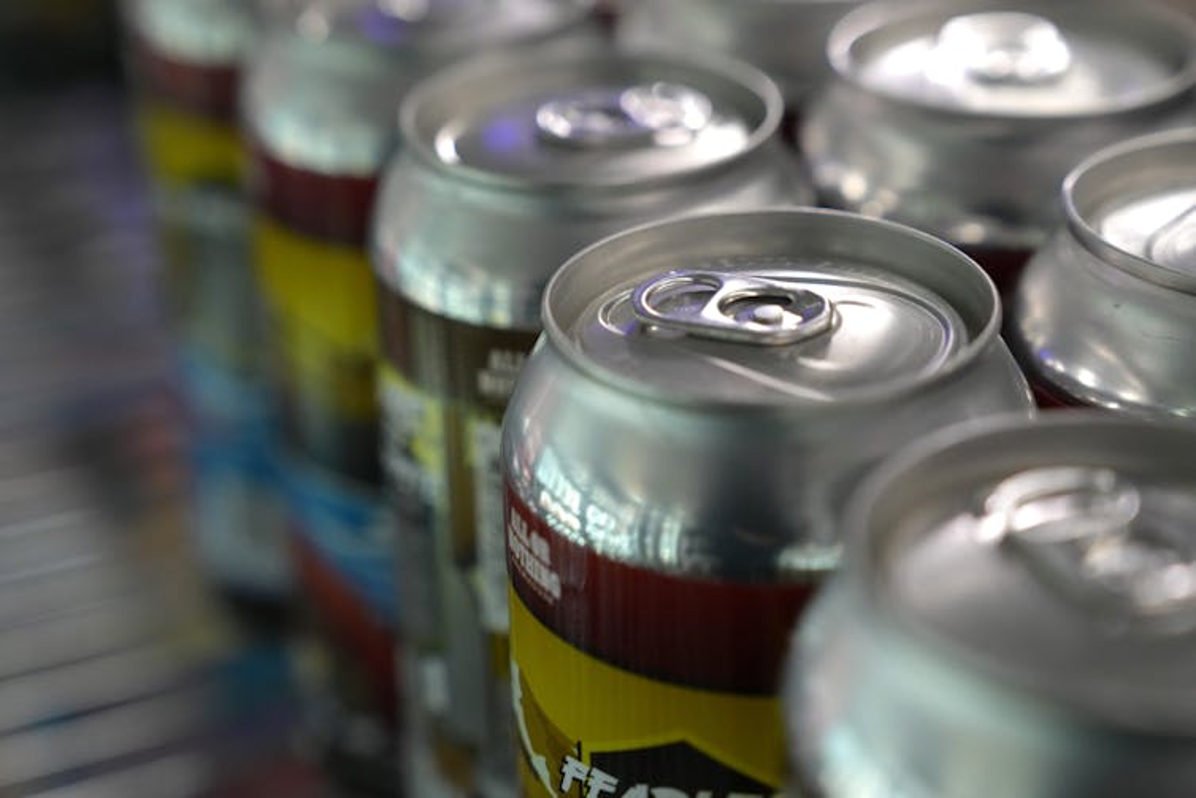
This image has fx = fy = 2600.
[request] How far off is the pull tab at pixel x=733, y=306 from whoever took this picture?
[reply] 317 millimetres.
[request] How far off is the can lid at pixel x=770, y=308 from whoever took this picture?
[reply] 314 millimetres.
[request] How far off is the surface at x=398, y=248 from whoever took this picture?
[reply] 367 millimetres.
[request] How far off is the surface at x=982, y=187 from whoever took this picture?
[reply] 352 millimetres.
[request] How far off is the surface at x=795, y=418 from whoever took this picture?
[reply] 285 millimetres.
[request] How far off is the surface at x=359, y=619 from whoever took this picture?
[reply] 472 millimetres.
